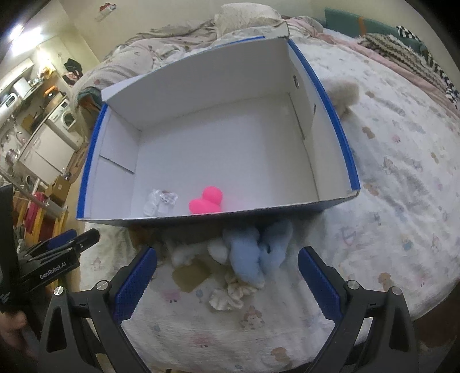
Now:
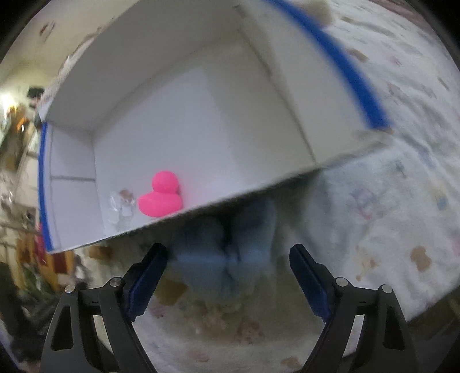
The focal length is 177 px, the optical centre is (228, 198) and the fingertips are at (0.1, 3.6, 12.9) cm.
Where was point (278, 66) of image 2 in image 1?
[313, 137]
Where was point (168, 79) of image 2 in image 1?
[225, 115]
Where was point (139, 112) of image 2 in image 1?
[194, 133]
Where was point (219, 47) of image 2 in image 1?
[271, 103]
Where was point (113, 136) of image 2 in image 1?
[164, 144]
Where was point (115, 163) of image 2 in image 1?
[161, 166]
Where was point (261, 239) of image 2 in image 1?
[283, 245]
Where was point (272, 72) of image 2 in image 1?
[306, 137]
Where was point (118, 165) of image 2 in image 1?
[164, 169]
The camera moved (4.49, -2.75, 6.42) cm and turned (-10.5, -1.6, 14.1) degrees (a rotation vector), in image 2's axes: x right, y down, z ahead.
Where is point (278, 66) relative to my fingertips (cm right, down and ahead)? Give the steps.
In image 1: (313, 137)
Lens distortion: too large to triangulate
Depth: about 11.3 cm
Right of the camera: about 4.1 cm
Down from the camera: about -11.0 cm
Offset = (right, down, depth) - fingertips = (4.1, -11.0, 11.3) - (0.1, 3.6, 12.9) = (4.0, -14.6, -1.6) cm
Would closing now pinch that exact spot? no
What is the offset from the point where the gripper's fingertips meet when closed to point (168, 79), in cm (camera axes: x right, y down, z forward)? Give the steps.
In image 1: (225, 115)
Lens distortion: too large to triangulate
Depth: about 19.7 cm
Right of the camera: about -8.4 cm
Down from the camera: about -16.8 cm
Offset = (right, down, depth) - fingertips = (-8.4, -16.8, 19.7) - (0.1, 3.6, 12.9) = (-8.5, -20.4, 6.8) cm
Would closing now pinch that exact spot? no
